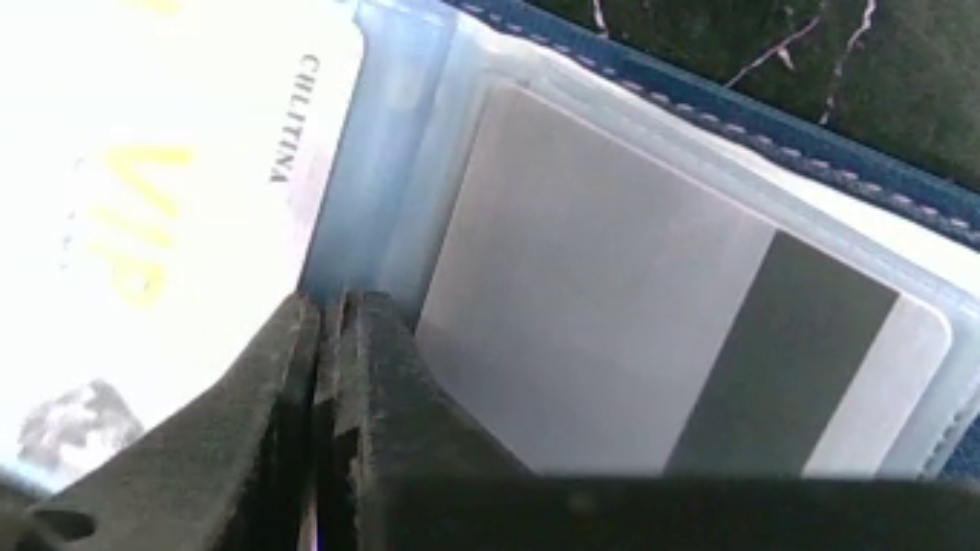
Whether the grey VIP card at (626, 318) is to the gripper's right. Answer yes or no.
Yes.
